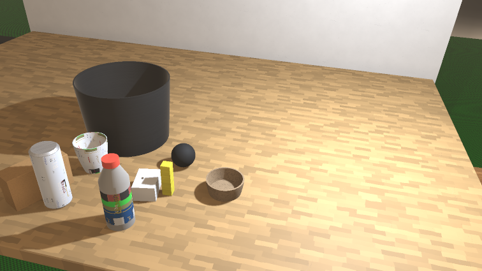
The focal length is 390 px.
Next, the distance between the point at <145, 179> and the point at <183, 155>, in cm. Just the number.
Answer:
10.8
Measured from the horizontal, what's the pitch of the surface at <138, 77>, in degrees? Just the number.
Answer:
86
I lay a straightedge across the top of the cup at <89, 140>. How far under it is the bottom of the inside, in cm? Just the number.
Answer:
7.1
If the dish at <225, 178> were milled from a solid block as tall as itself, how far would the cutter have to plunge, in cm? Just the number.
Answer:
2.9
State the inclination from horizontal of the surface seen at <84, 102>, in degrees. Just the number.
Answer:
86
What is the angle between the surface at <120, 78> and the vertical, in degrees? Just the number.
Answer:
4
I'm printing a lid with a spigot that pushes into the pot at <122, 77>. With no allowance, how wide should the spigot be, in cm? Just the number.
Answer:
22.0
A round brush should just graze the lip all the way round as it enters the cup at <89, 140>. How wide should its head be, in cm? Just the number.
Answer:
7.0
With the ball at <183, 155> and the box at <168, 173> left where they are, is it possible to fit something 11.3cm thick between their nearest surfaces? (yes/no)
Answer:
no
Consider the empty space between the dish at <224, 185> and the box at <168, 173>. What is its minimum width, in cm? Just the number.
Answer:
6.8
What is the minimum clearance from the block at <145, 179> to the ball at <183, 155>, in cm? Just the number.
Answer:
5.0
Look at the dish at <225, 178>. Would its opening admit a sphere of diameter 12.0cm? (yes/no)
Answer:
no
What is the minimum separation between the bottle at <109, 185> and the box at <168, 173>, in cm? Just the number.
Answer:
7.8
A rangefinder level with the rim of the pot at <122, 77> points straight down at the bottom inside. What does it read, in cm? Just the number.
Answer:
15.7
